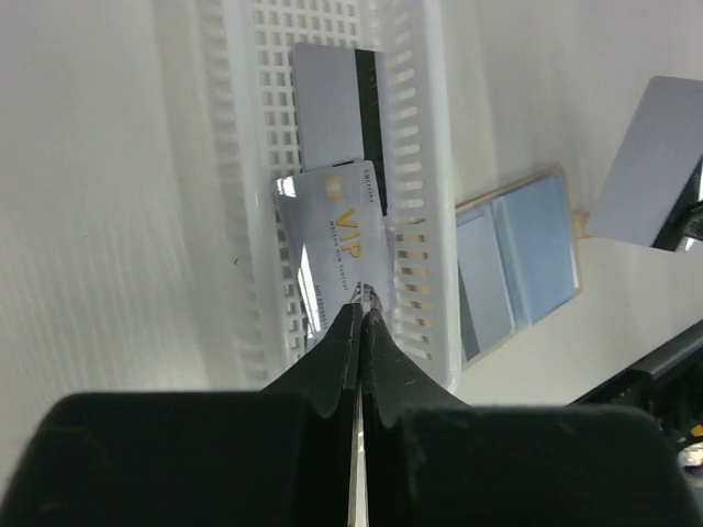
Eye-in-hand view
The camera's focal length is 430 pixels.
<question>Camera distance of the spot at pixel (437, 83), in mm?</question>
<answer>222 mm or so.</answer>
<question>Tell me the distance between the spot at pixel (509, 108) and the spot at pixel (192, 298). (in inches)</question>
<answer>approx 9.4 in</answer>
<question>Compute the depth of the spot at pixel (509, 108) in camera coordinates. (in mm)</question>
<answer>Maybe 295 mm.</answer>
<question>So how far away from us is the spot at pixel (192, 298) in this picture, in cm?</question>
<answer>The camera is 20.4 cm from the spot at pixel (192, 298).</answer>
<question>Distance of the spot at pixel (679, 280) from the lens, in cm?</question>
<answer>I'd estimate 43.0 cm.</answer>
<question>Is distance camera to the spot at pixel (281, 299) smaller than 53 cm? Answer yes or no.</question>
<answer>Yes.</answer>
